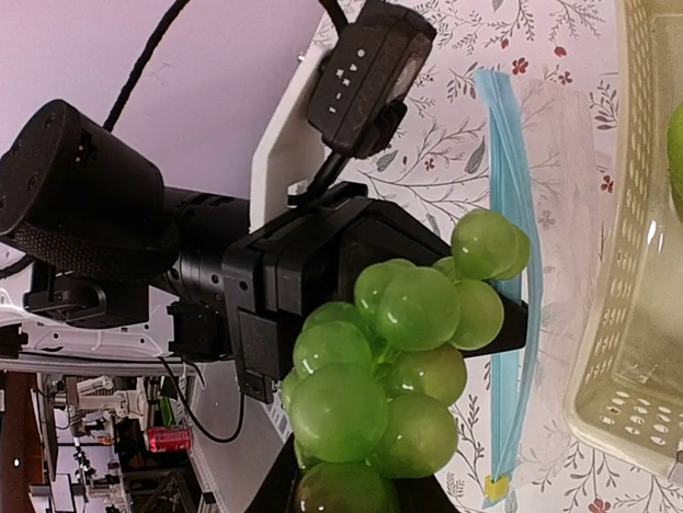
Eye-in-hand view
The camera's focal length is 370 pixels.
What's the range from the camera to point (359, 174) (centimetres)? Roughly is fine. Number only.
41
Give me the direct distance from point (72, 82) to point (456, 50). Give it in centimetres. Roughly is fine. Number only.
53
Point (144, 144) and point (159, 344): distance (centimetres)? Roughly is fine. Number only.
33
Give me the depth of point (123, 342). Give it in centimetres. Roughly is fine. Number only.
39
